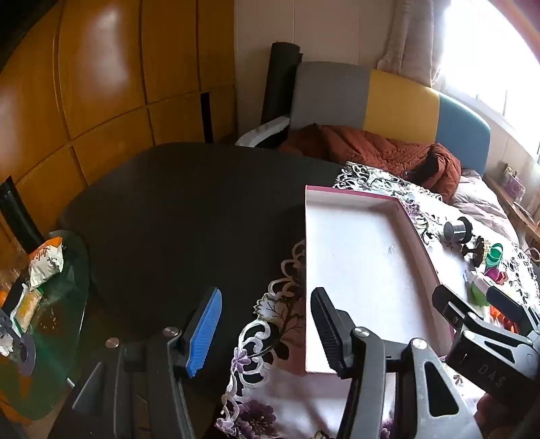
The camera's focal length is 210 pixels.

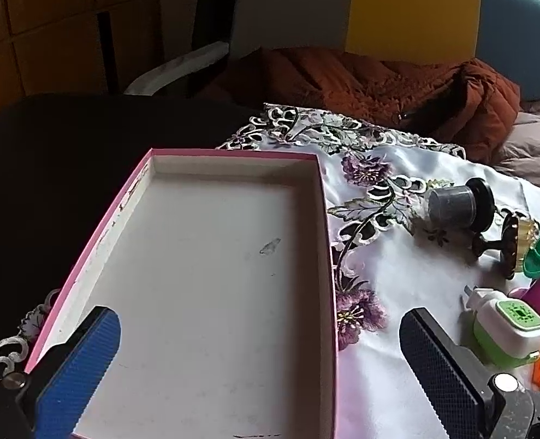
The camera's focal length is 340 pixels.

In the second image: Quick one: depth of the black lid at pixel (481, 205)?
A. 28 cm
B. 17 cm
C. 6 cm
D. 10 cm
A
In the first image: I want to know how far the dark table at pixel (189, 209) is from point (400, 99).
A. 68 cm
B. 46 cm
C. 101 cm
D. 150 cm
C
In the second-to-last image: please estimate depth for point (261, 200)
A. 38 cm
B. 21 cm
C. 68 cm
A
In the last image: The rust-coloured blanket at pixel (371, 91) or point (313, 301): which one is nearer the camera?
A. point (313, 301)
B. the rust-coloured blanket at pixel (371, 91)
A
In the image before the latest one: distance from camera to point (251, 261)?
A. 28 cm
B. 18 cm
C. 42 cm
A
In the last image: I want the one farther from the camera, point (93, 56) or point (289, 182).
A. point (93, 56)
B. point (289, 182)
A
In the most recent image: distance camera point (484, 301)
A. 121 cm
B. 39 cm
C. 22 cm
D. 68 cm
C
